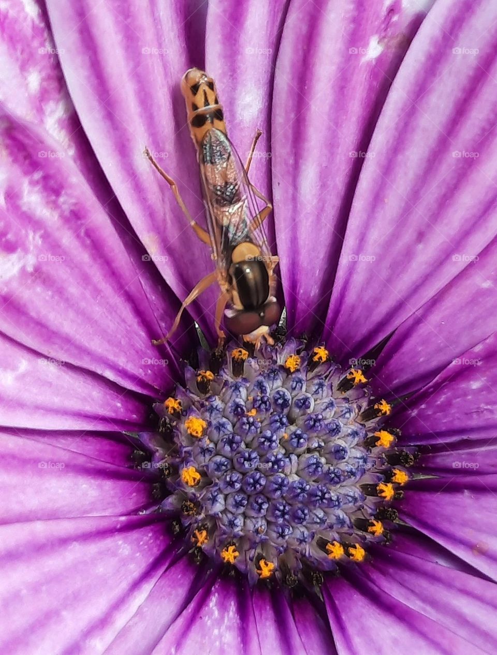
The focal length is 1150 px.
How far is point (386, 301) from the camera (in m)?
0.05
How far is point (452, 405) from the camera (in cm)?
4.8
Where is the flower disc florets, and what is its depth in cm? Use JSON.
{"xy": [277, 463], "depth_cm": 4.6}
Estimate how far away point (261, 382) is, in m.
0.05
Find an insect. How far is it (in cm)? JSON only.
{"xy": [227, 221], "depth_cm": 4.4}
